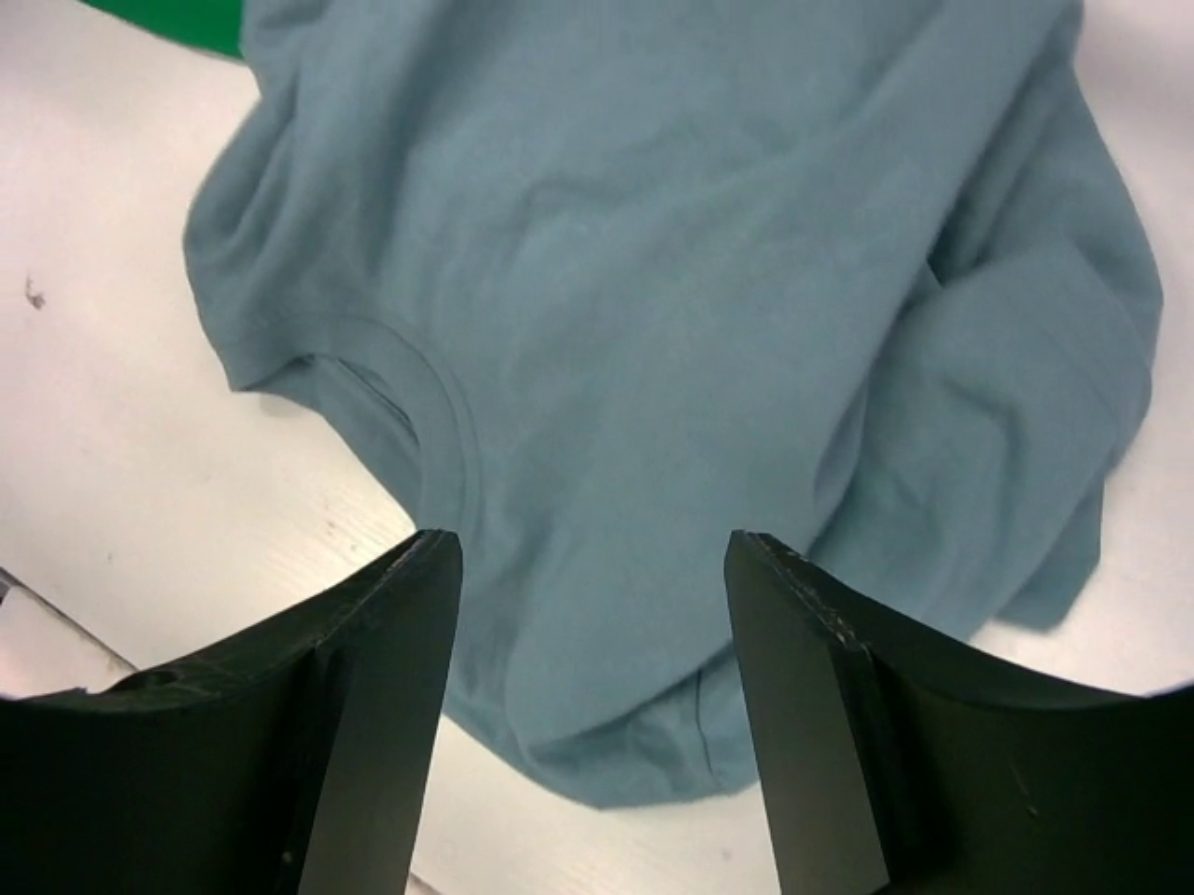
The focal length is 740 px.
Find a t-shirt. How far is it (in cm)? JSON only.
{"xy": [637, 280], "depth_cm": 26.5}
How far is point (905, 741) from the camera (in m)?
0.065
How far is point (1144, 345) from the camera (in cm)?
23.8
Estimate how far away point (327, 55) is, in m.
0.290
